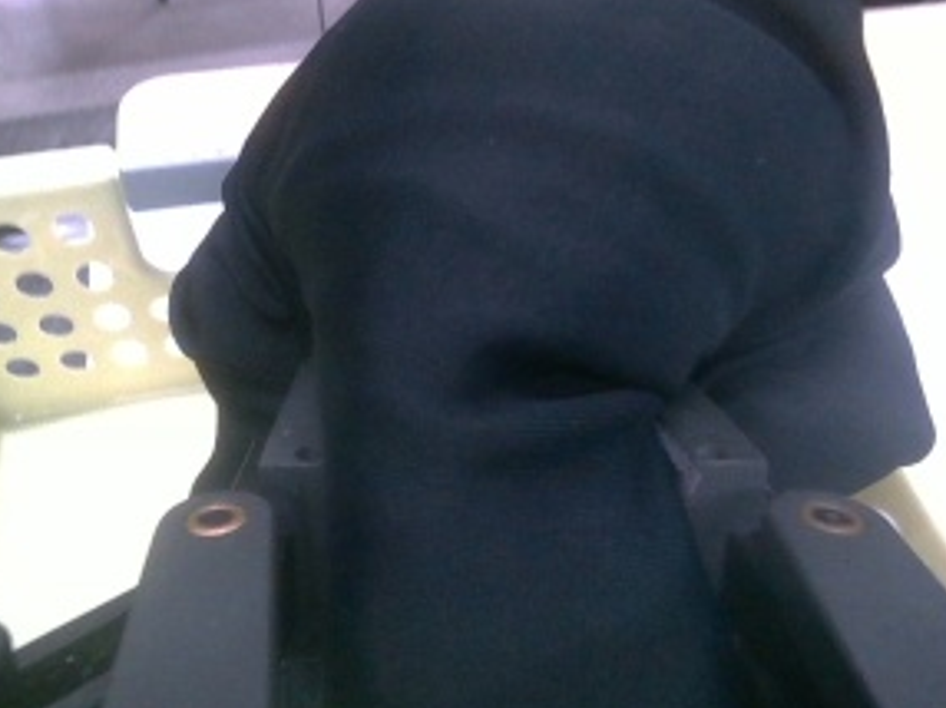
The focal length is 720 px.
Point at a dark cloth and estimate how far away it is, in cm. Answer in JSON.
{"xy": [557, 223], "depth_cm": 7.6}
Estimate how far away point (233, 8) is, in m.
1.490
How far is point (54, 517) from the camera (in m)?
0.204
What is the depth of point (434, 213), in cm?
7.8
